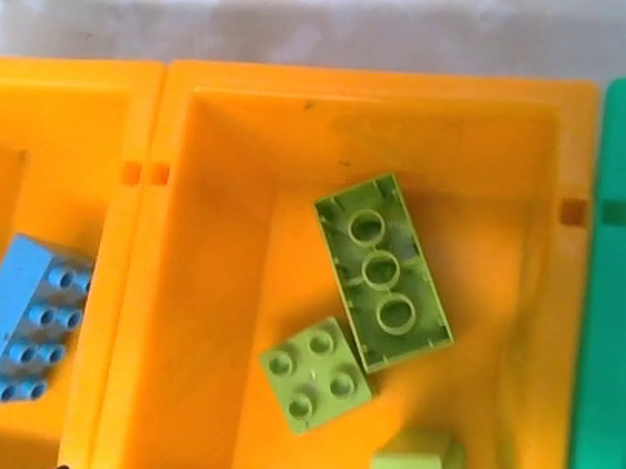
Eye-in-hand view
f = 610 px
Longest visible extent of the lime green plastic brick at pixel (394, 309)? About 0.063 m
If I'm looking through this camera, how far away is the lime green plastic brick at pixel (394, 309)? About 0.210 m
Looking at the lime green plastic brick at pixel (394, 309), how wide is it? About 0.031 m
